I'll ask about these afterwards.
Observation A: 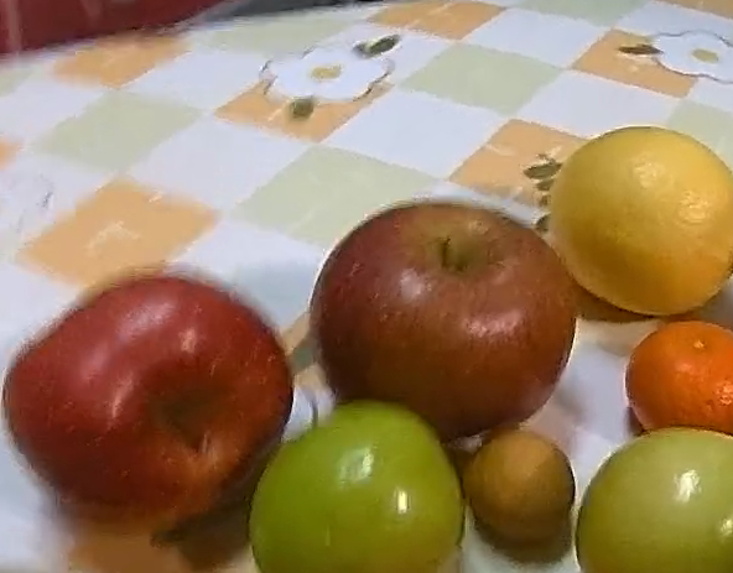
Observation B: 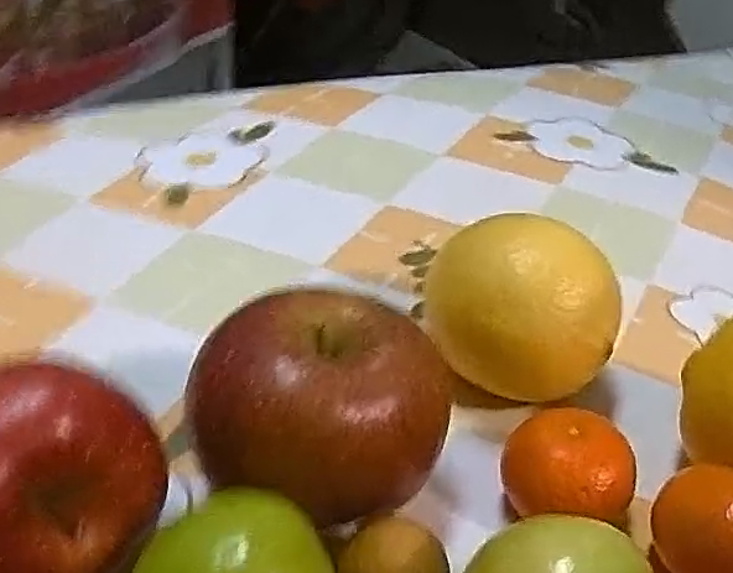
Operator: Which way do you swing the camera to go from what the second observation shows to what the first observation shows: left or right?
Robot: left
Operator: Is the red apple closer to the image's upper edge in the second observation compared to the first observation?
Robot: no
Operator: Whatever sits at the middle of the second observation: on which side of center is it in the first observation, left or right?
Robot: right
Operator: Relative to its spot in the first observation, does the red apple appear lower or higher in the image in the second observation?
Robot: lower
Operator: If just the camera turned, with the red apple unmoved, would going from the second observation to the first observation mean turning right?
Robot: no
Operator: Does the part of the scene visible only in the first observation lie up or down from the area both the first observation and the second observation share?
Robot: down
